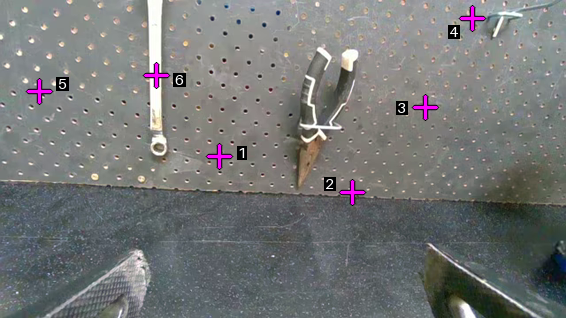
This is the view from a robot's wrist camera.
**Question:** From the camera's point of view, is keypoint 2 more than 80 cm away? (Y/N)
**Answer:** N

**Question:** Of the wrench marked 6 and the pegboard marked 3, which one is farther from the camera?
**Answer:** the pegboard

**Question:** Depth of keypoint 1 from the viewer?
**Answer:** about 34.5 cm

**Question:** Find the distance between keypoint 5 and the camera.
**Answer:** about 29.5 cm

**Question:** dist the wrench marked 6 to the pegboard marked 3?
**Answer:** about 31.0 cm

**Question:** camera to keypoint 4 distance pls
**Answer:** about 31.1 cm

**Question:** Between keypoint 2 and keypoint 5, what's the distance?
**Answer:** about 37.8 cm

